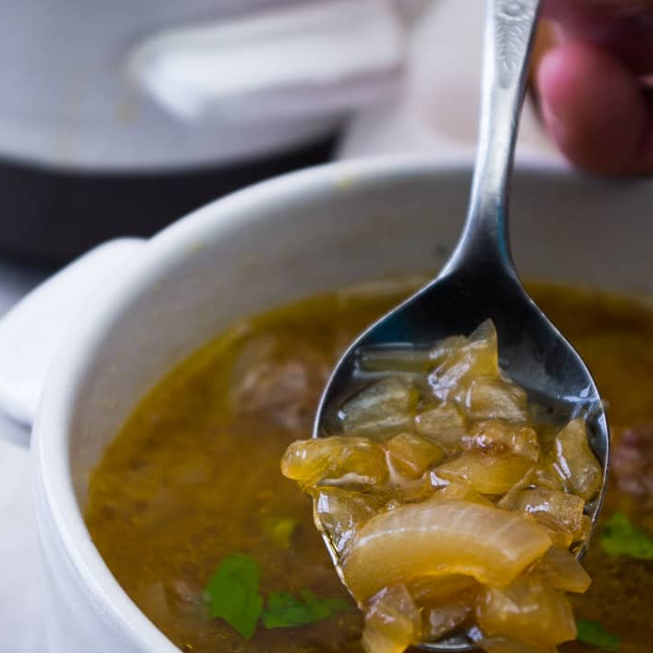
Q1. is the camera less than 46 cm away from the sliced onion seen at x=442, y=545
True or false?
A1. True

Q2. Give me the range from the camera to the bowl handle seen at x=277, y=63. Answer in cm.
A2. 40.0 cm

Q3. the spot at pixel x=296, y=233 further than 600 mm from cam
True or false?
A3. False

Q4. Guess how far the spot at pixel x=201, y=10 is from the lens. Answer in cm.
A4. 39.7 cm

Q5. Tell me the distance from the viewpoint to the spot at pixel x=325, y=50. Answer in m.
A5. 0.405 m

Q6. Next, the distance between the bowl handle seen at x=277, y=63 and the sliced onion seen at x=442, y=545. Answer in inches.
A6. 6.3 in

